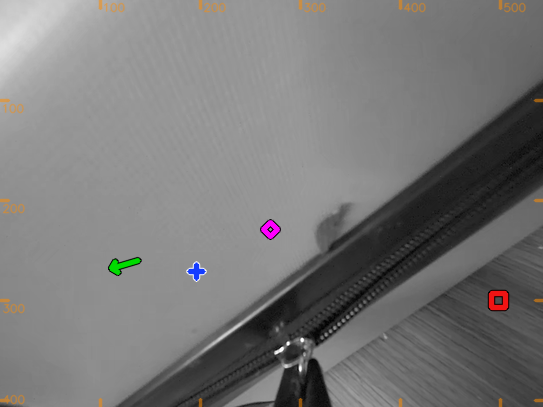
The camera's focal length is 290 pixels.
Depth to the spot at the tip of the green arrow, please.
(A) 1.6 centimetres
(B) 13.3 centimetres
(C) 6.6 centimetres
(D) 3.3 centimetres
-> C
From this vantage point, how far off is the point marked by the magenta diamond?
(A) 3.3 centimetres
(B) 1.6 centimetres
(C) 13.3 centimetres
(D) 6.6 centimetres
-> D
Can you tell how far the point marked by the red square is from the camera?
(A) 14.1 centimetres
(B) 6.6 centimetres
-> A
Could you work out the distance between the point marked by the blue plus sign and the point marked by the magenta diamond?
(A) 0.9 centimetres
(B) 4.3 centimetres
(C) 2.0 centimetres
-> C
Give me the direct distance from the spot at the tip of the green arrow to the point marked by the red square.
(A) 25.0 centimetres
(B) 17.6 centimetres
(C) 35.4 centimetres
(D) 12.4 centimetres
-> B
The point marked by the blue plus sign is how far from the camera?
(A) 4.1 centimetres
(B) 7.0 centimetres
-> B
